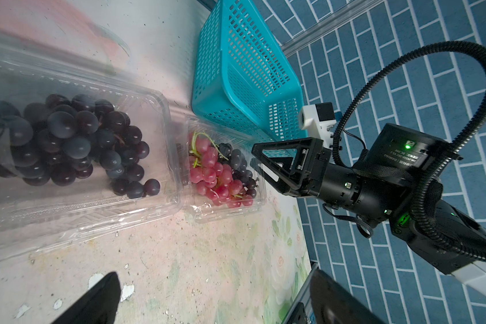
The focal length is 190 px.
Question: left or right for the red-grape container near <6, 218>
Answer: left

Question: Need depth of the red-grape container near <6, 218> from the camera. A rough figure will do. Don't use digits.
Answer: one hundred fifty-nine millimetres

